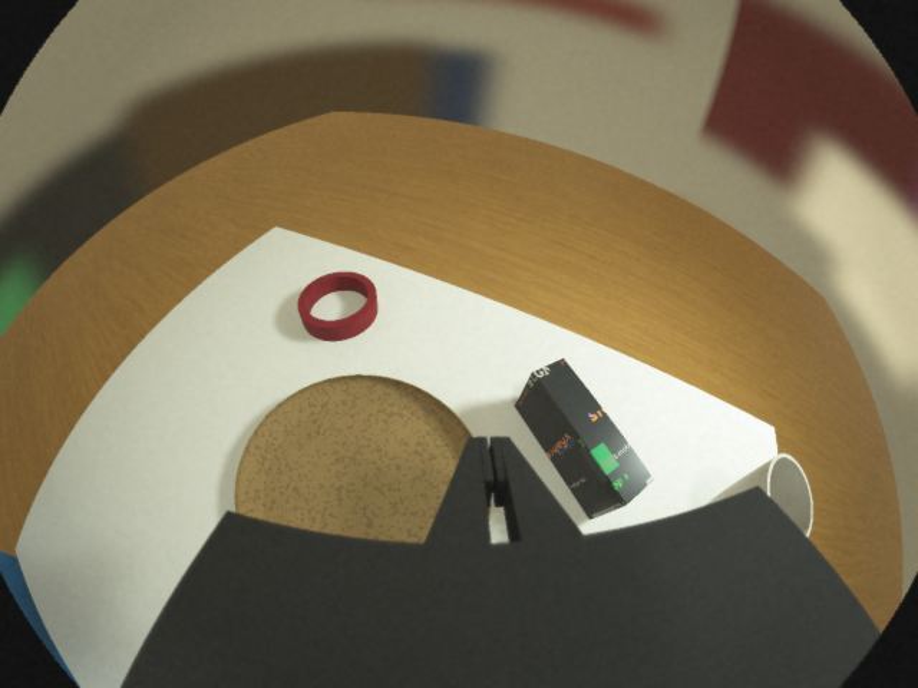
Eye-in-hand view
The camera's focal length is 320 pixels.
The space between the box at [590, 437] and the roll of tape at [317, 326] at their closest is 7.2 inches.
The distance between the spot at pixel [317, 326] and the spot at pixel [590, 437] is 11.2 inches.
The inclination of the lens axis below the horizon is 50°.
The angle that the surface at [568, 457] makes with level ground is 90°.
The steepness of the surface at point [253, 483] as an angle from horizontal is 21°.
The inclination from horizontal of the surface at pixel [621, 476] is 0°.
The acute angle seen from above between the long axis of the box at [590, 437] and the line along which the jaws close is 62°.
